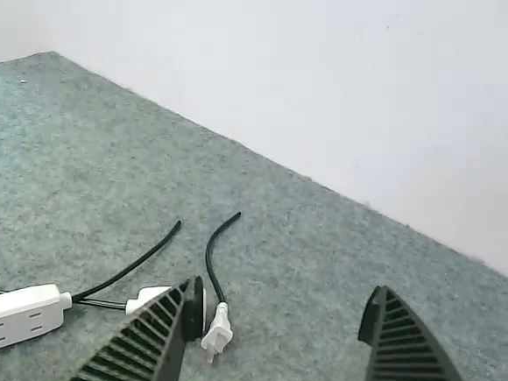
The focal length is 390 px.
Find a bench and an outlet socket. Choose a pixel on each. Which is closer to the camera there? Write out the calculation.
Bench: pixel (53, 158), depth ≈ 41.8 cm
Outlet socket: pixel (22, 316), depth ≈ 25.5 cm
Depths: 25.5 < 41.8
Closer to the camera: outlet socket
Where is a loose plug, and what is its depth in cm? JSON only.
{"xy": [217, 333], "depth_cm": 27.7}
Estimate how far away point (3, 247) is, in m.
0.318
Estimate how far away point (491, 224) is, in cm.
38.6
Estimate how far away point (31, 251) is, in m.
0.320
